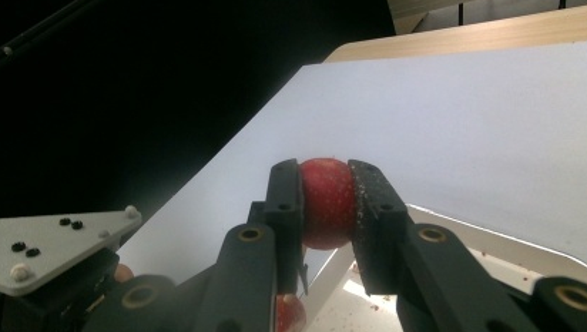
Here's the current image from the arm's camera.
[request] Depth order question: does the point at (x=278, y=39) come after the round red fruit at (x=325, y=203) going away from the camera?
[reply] yes
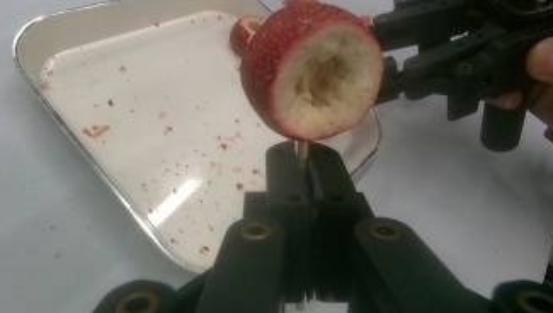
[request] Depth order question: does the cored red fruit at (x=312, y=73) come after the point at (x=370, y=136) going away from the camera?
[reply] no
